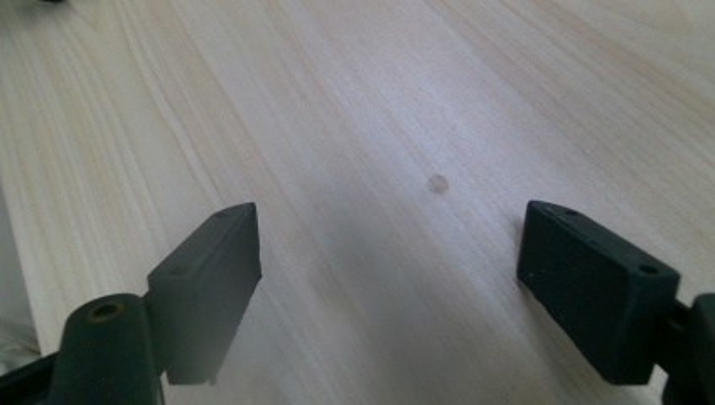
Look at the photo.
How far from the camera would you say point (277, 105) is (centimetres)? No need to be exact. Digits only. -> 14
Can you tell how far point (557, 76) is from the camera (centimetres)? No need to be exact. Digits only. -> 12
distance from point (194, 189) to point (329, 375) (centimetres)? No need to be exact. Digits only. -> 8
